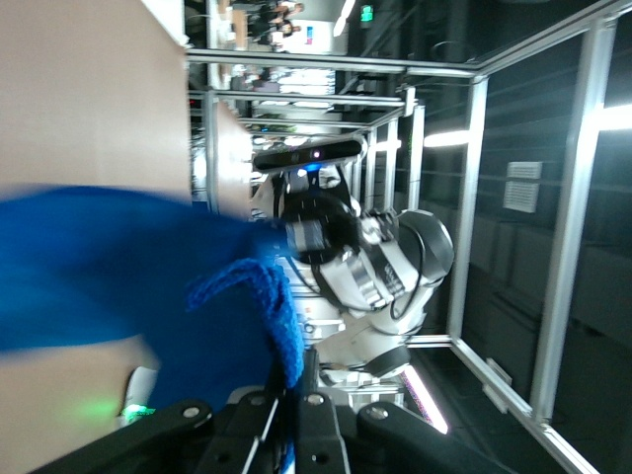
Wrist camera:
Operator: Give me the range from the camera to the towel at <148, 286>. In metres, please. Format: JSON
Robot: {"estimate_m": 0.170}
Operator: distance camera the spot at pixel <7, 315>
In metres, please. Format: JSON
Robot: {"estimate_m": 0.157}
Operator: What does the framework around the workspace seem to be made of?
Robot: It seems to be made of silvery metal bars.
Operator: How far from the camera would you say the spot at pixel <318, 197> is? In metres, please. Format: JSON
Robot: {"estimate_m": 0.312}
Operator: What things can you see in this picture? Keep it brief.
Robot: Blue cloth, black gripper, robot arm, metal frame, tabletop, lights
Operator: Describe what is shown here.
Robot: In this sideways view, a black gripper holds a blue cloth by a pale tabletop, with a white and grey robot arm and a metal frame behind it.
